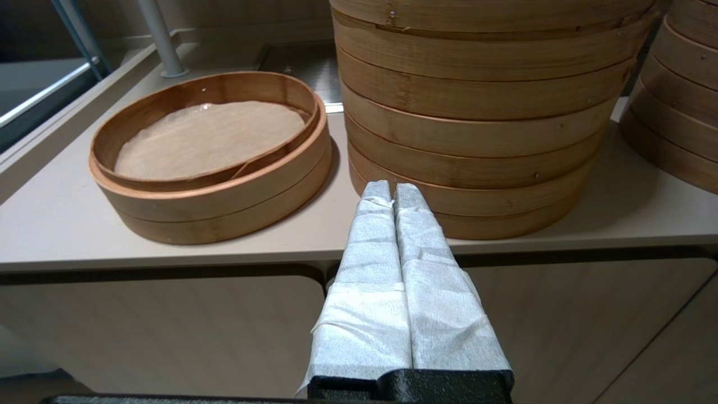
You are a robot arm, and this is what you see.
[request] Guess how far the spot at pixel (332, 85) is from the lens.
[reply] About 67.4 cm.
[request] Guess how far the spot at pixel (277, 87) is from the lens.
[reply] About 52.6 cm.
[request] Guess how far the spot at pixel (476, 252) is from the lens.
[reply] About 36.2 cm.
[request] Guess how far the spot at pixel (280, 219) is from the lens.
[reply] About 40.4 cm.
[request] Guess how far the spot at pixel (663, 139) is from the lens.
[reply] About 40.2 cm.
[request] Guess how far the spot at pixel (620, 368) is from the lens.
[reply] About 52.4 cm.
